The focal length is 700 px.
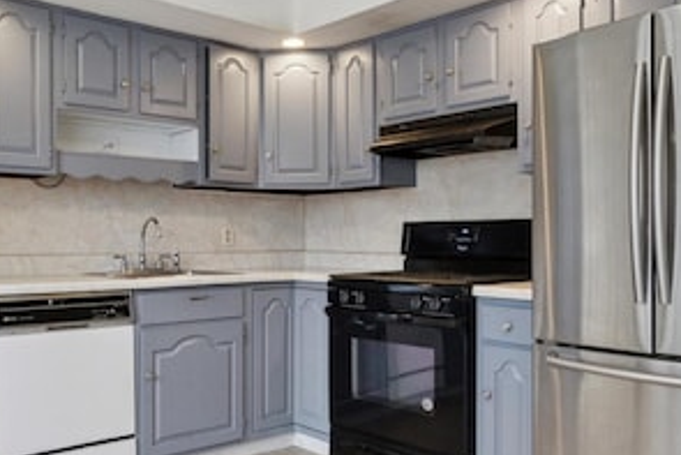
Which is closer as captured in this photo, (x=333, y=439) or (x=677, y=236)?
(x=677, y=236)

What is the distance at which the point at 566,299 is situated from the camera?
2426 mm

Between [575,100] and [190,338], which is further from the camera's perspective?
[190,338]

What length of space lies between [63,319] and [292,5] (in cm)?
201

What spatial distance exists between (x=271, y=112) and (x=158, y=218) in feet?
2.87

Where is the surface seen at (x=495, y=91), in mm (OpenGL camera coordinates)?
(670, 601, -3251)

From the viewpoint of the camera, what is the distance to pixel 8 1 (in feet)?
9.84

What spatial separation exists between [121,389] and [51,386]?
0.32 meters

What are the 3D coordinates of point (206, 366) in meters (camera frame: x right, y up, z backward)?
(-0.66, -0.68, -3.36)

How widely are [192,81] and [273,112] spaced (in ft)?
1.67

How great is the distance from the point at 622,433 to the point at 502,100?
60.6 inches

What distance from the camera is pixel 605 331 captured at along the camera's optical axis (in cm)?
232

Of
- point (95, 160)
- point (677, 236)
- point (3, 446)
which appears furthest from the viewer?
point (95, 160)

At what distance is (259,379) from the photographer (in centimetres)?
359

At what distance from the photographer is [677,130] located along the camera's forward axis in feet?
7.11

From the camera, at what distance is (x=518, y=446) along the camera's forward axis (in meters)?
2.80

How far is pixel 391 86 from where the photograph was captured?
3.71 metres

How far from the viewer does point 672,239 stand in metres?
2.16

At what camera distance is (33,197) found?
3.41m

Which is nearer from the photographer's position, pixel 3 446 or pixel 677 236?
pixel 677 236

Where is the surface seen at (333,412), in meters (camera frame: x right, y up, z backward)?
(-0.05, -0.91, -3.45)

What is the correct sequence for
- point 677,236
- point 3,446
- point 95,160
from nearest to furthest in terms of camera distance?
1. point 677,236
2. point 3,446
3. point 95,160

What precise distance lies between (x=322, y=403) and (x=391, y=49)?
1.86 m
